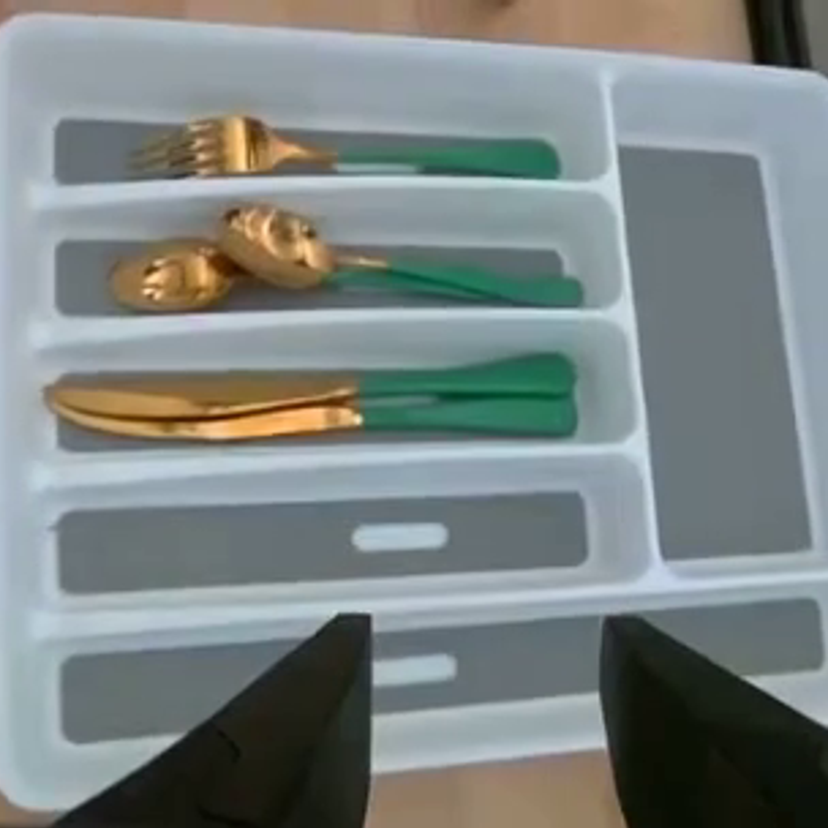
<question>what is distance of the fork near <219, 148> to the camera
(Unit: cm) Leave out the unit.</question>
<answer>38</answer>
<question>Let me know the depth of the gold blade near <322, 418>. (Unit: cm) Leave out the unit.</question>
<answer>39</answer>
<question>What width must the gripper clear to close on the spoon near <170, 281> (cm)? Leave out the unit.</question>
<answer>3</answer>
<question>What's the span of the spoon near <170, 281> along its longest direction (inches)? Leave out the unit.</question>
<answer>2</answer>
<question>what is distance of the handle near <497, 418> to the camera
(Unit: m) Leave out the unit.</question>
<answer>0.40</answer>
